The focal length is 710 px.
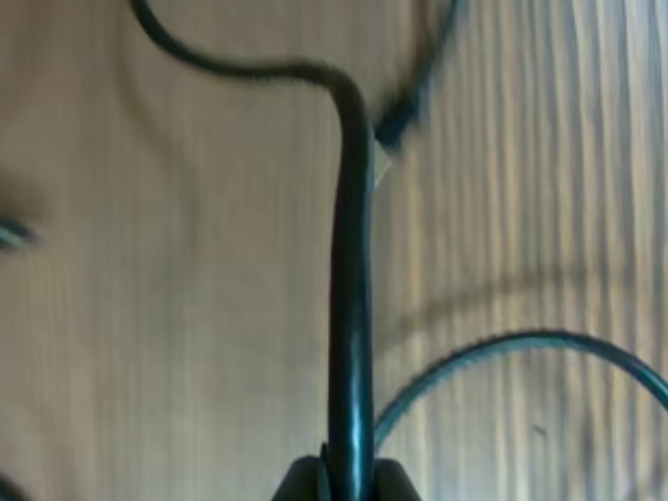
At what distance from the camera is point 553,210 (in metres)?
0.235

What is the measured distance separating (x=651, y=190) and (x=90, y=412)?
21.7 centimetres

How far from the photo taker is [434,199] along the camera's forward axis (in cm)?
24.1

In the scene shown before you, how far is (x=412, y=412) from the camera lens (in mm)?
248

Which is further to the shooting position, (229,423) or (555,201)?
(229,423)

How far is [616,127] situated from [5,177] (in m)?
0.222

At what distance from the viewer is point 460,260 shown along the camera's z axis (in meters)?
0.242

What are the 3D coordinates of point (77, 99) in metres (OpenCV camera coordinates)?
(-0.095, -0.056, 0.262)

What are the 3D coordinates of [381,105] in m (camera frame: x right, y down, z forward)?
(0.017, -0.050, 0.242)

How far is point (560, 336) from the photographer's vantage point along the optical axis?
23.7 cm

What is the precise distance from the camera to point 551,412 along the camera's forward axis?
0.240 m

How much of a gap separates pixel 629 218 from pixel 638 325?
0.117 ft

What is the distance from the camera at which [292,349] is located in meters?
0.254

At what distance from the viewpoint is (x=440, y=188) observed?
0.790 ft

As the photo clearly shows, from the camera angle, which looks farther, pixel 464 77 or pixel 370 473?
pixel 464 77

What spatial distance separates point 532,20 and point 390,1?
0.158 feet

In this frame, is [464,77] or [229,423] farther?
[229,423]

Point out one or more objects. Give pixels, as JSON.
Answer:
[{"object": "cable", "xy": [355, 236]}]
